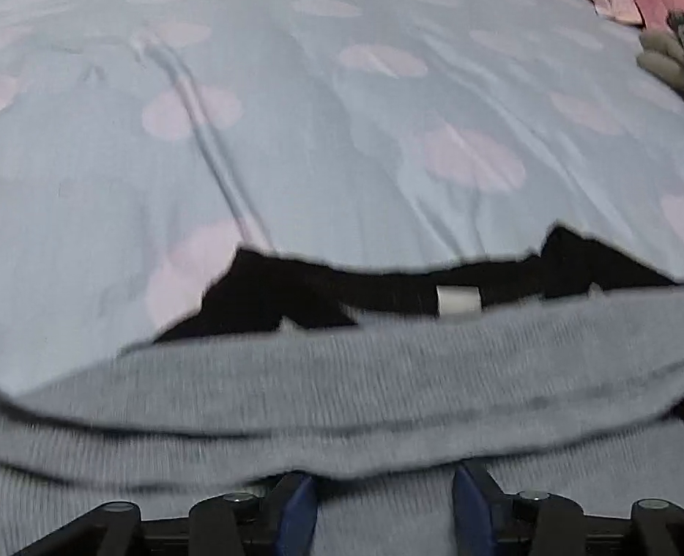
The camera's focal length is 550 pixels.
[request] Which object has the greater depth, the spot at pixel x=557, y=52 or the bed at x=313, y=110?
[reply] The spot at pixel x=557, y=52.
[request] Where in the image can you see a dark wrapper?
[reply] No dark wrapper in this image.
